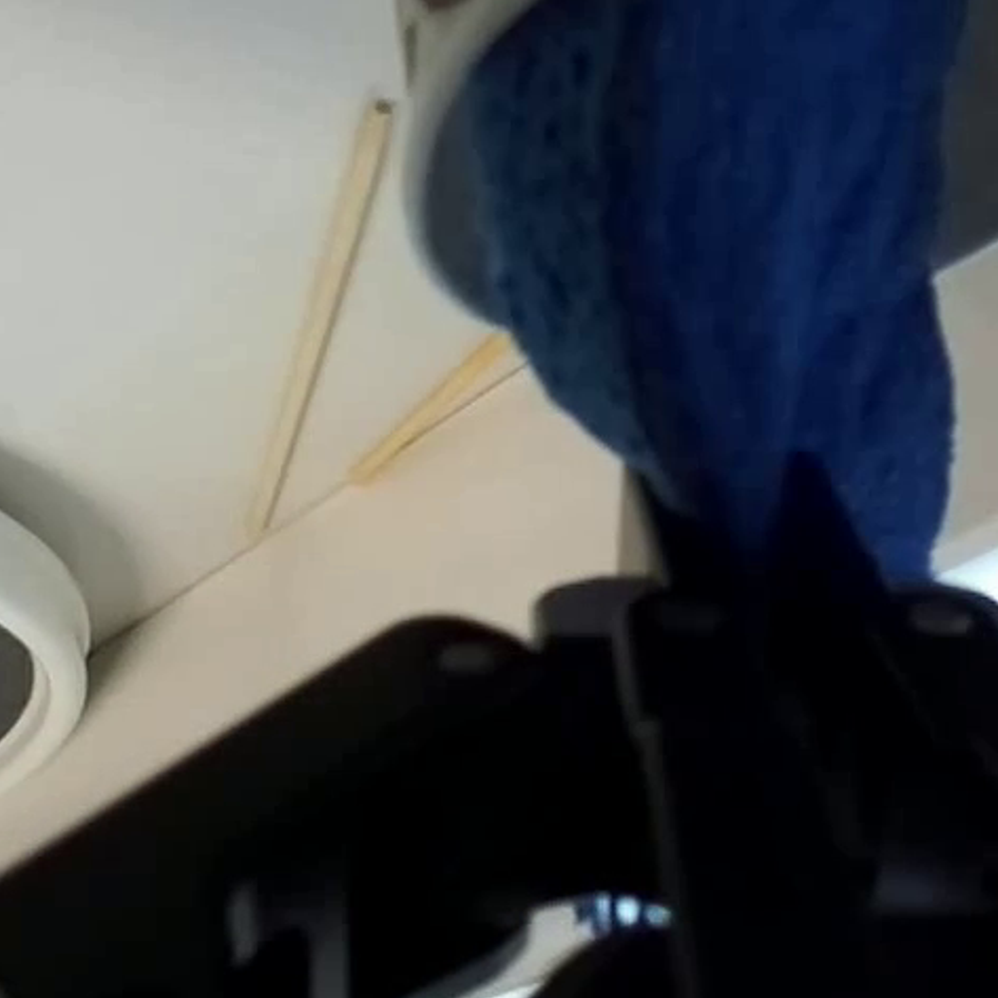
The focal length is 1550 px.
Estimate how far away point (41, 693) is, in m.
0.520
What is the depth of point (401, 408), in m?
0.456
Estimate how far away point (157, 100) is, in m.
0.309
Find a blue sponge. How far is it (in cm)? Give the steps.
Pixel: (703, 106)
Opposite edges: (477, 166), (936, 222)
Span in pixels = sqrt((936 - 477)**2 + (222 - 166)**2) = 462 px
Actual span ~ 4.6 cm
Depth = focal length * actual span / span in pixels = 1550 * 4.6 / 462 = 15.4 cm
